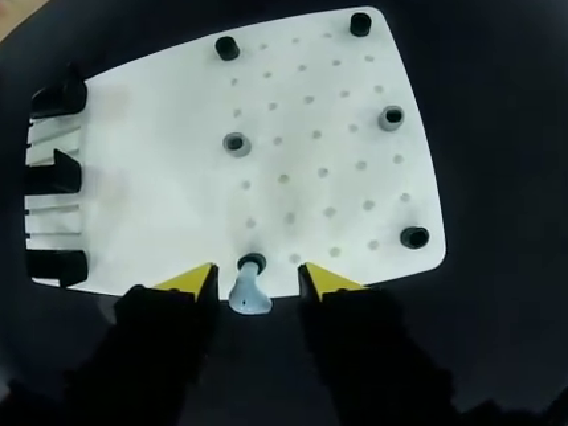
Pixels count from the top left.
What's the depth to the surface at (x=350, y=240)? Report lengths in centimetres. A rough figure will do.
About 14 cm
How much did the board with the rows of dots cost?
I can't tell the board's price from this photo.
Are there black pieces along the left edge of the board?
Yes, there are.
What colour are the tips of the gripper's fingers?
The tips of the gripper's fingers are yellow.
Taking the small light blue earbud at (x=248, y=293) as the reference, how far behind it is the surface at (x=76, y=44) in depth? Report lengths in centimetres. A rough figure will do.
About 6 cm
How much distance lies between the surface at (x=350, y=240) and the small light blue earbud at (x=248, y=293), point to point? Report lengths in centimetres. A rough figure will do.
About 6 cm
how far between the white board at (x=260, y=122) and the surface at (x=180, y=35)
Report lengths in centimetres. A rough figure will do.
About 9 cm
